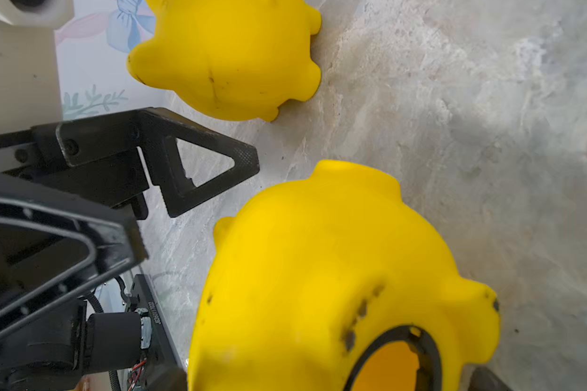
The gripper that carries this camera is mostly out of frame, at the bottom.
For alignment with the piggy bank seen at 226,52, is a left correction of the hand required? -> Yes
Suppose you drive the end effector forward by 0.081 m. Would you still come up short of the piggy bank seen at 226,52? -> Yes
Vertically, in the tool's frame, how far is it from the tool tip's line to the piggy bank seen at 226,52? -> 0.08 m up
